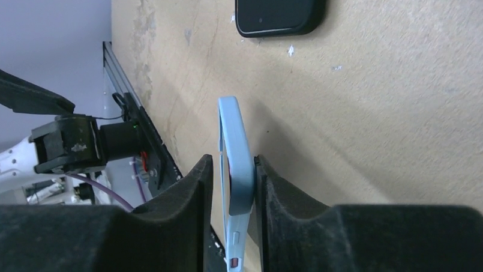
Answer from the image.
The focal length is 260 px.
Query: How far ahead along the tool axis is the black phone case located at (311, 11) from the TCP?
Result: About 5.8 centimeters, forward only.
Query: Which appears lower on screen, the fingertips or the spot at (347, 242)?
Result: In the picture, the spot at (347, 242) appears lower than the fingertips.
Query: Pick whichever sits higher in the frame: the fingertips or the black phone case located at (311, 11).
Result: In the frame, the black phone case located at (311, 11) appears higher than the fingertips.
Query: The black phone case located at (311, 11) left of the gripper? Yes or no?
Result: No
